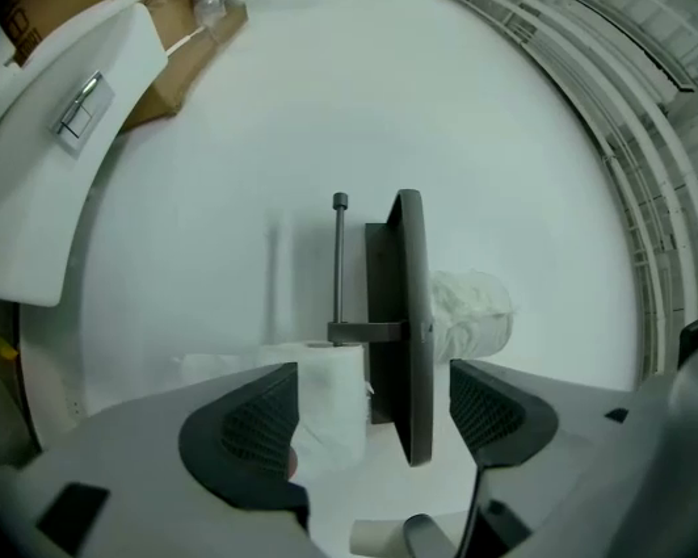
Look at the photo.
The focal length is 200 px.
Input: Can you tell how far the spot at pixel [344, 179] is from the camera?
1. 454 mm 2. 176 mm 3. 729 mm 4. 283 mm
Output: 4.
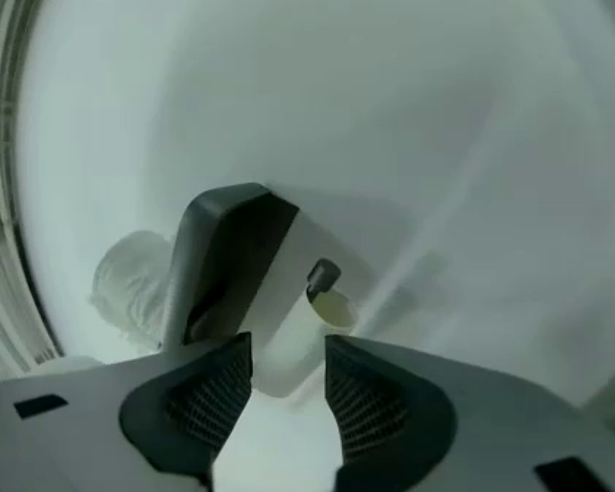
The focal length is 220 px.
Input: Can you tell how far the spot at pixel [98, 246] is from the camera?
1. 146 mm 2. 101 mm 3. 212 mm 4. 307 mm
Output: 4.
